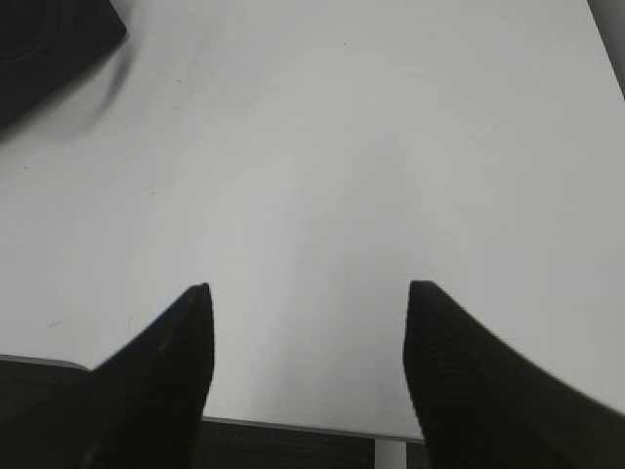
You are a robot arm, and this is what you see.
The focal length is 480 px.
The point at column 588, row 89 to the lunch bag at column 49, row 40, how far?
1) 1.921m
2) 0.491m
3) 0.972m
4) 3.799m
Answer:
2
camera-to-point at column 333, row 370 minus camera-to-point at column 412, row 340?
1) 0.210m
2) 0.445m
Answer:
1
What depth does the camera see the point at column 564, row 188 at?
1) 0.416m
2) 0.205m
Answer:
1
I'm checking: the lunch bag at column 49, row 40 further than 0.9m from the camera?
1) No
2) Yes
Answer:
1
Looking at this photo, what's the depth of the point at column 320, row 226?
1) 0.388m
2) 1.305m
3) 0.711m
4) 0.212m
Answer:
1
